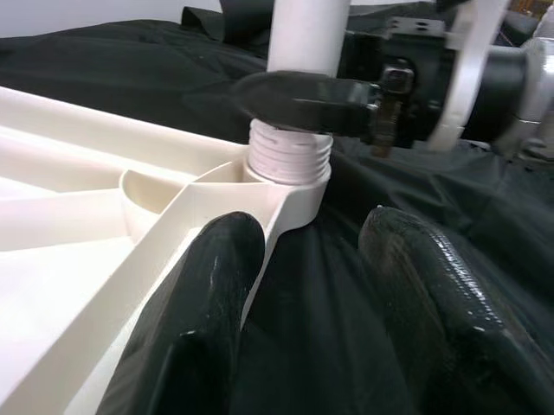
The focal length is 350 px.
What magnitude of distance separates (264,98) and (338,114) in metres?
0.040

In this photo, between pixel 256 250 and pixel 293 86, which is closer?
pixel 256 250

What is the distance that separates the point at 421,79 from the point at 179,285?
0.141m

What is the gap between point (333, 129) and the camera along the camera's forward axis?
0.548ft

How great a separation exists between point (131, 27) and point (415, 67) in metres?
0.412

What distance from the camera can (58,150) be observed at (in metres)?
0.222

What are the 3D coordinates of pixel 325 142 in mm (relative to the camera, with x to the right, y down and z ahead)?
(27, -39, 208)

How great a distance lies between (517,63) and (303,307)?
6.12 inches

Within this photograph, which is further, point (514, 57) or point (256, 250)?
point (514, 57)

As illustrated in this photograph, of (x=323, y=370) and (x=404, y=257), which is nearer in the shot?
(x=404, y=257)

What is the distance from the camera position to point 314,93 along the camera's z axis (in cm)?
16.1

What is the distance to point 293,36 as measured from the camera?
177mm

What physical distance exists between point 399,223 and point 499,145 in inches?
4.93

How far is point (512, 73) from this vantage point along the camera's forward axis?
0.157 m

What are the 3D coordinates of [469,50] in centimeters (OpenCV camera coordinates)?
(8.0, -6.7, 14.8)

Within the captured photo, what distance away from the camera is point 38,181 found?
8.83 inches

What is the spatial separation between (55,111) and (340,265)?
0.203 metres

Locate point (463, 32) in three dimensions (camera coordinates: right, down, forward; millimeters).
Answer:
(79, -75, 150)

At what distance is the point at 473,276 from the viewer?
0.207 ft

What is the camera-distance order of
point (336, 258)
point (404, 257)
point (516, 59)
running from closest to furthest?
point (404, 257) < point (516, 59) < point (336, 258)

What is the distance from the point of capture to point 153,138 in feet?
0.714

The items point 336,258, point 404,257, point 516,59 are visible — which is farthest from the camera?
point 336,258

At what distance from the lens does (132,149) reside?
0.222 m
